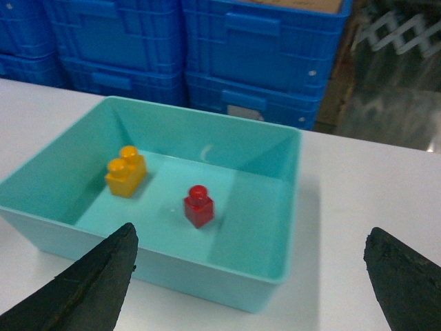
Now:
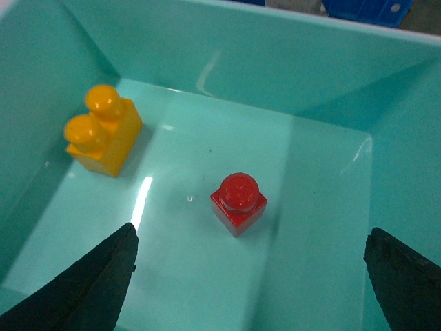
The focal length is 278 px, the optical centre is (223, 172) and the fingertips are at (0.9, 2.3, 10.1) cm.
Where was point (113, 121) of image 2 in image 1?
[133, 164]
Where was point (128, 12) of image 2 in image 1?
[148, 114]
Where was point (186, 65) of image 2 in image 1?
[175, 141]
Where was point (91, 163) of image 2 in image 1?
[117, 186]
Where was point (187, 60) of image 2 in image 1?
[176, 138]
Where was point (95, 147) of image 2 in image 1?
[122, 175]
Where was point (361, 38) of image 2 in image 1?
[264, 126]
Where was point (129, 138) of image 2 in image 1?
[139, 177]
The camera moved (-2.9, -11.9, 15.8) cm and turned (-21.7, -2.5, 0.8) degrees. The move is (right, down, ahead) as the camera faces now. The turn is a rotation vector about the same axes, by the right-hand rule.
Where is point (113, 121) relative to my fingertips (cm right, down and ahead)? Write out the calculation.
Match in image 1: (133, 164)
Lens distortion: small
With the camera's turn undone = (133, 164) rotated by (21.7, 2.5, -0.8) degrees = (138, 54)
Parallax in y = 54 - 121 = -67 px
Pixels from centre = 54 - 172 = -118 px
Depth = (focal length × move down - pixels from centre × move ahead) / parallax = (278 × (-11.9) - (-118) × 15.8) / (-67) = (-3308.2 - (-1864.4)) / (-67) = -1443.8 / (-67) = 21.5 cm
Right of the camera = (x - centre x) × depth / focal length = (113 - 223) × 21.5 / 278 = -8.5 cm
Down from the camera = (y - centre y) × depth / focal length = (121 - 172) × 21.5 / 278 = -3.9 cm
Offset = (right, down, depth) - fingertips = (-8.5, -3.9, 21.5) - (0.9, 2.3, 10.1) = (-9.4, -6.2, 11.4) cm
If I closed now, would that point be between the fingertips? no
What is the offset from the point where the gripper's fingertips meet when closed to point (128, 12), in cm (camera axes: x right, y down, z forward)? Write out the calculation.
Match in image 1: (148, 114)
Lens distortion: small
With the camera's turn undone = (148, 114) rotated by (21.7, 2.5, -0.8) degrees = (148, -9)
Parallax in y = -9 - 12 = -21 px
Pixels from centre = -9 - 172 = -181 px
Depth = (focal length × move down - pixels from centre × move ahead) / parallax = (278 × (-11.9) - (-181) × 15.8) / (-21) = (-3308.2 - (-2859.8)) / (-21) = -448.4 / (-21) = 21.4 cm
Right of the camera = (x - centre x) × depth / focal length = (128 - 223) × 21.4 / 278 = -7.3 cm
Down from the camera = (y - centre y) × depth / focal length = (12 - 172) × 21.4 / 278 = -12.3 cm
Offset = (right, down, depth) - fingertips = (-7.3, -12.3, 21.4) - (0.9, 2.3, 10.1) = (-8.2, -14.6, 11.3) cm
If I closed now, would that point be between the fingertips? no
